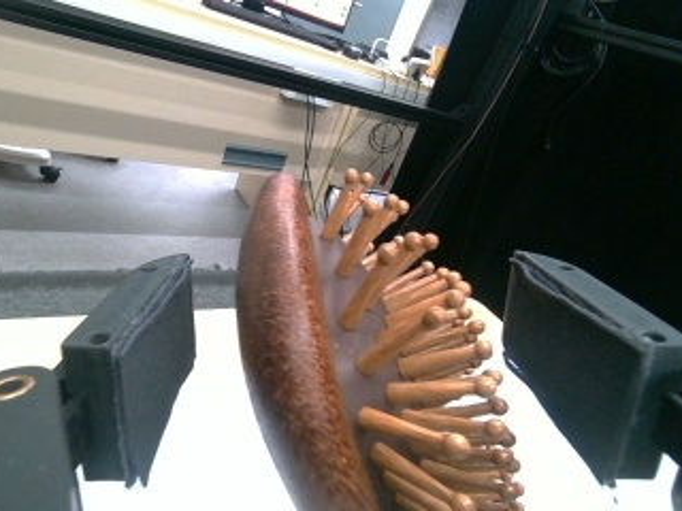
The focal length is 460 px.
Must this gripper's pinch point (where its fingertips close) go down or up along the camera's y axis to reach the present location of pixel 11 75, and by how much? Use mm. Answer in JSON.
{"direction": "up", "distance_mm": 420}

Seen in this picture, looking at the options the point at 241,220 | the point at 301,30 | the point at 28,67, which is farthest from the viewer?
the point at 241,220

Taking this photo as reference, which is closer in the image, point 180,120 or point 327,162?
point 180,120

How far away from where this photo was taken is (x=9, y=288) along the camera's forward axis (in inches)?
43.06

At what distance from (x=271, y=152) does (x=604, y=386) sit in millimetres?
1446

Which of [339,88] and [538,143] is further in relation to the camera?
[538,143]

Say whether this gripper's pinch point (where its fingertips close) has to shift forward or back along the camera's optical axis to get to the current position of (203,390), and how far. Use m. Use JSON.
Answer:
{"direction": "forward", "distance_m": 0.192}

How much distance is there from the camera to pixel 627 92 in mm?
1197

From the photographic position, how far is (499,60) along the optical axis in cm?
125.4

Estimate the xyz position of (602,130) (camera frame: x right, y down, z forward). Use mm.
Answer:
(672, -323, 1249)

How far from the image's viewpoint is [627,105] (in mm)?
1198

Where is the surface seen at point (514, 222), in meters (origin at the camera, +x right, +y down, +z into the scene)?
(0.521, -0.100, 1.444)

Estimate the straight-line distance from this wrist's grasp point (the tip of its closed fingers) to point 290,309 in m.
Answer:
0.050

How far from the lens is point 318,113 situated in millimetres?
1442

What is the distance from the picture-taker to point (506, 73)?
1.246 meters

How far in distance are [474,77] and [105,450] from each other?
1.383 m

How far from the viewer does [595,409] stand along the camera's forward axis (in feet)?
0.259

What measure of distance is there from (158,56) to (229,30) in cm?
38.1

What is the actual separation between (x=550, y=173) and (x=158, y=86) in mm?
1103

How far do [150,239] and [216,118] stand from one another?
19.07 inches

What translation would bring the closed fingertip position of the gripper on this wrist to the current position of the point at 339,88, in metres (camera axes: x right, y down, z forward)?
(-0.005, -0.395, 0.960)

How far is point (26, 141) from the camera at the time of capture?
1.090m

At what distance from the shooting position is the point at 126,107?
45.70 inches

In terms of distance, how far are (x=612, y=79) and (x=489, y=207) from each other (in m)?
0.450

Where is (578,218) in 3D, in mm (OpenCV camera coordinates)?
(638, -101, 1301)

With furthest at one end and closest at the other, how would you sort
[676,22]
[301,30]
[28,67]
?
[301,30] > [676,22] > [28,67]
